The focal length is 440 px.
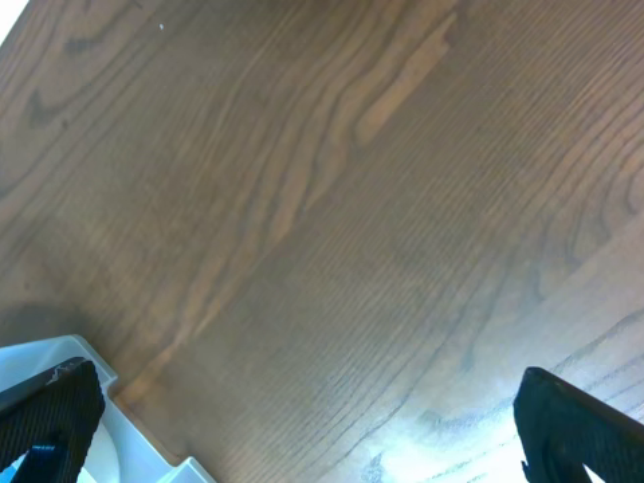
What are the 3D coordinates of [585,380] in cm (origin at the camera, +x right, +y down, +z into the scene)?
(19.3, 10.2, 32.6)

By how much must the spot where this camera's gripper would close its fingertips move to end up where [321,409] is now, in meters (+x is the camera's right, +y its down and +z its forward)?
(0.004, 0.108, 0.275)

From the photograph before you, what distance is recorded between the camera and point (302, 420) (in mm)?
374

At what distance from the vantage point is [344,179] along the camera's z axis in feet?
1.172

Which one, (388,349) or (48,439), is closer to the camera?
(48,439)

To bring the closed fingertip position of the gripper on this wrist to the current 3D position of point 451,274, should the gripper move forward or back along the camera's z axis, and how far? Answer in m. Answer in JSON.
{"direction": "forward", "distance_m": 0.248}

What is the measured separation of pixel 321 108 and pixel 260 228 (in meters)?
0.113

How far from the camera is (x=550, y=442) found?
0.275 ft

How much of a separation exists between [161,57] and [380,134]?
0.213 metres

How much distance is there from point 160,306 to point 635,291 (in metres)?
0.382

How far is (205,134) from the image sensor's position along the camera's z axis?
1.250 ft

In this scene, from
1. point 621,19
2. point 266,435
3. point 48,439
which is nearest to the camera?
point 48,439

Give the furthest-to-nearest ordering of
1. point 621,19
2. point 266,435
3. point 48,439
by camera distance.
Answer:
1. point 266,435
2. point 621,19
3. point 48,439

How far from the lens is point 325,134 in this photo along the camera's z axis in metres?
0.359

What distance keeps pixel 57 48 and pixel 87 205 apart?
15.8 cm

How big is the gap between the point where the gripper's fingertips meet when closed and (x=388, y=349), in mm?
272

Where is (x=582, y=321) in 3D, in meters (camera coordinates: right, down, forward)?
(0.190, 0.058, 0.325)

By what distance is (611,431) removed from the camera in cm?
6.8

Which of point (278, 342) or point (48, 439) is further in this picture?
point (278, 342)

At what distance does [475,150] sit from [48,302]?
1.389 ft

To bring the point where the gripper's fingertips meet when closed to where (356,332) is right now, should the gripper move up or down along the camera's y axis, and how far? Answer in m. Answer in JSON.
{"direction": "down", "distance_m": 0.040}

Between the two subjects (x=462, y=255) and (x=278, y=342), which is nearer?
(x=462, y=255)

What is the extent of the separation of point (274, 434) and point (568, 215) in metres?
0.295

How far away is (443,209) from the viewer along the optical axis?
34.2cm

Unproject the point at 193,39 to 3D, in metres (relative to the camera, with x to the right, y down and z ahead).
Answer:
(-0.114, -0.180, 0.380)

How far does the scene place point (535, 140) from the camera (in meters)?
0.326

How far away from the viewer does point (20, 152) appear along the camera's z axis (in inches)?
16.75
